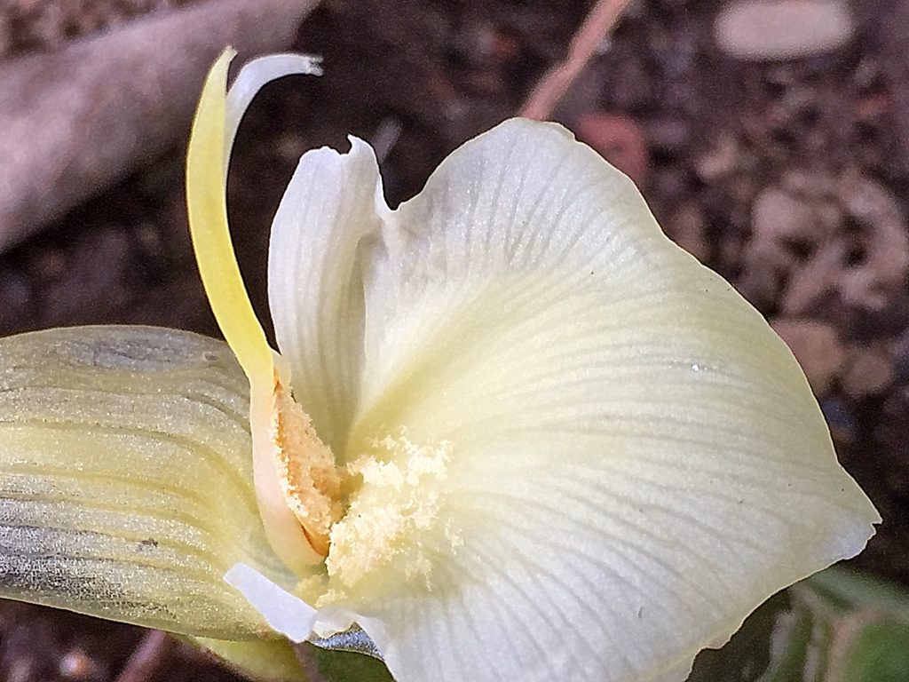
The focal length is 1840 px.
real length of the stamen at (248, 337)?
1.1 in.

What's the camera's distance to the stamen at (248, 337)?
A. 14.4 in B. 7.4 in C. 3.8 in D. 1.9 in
C

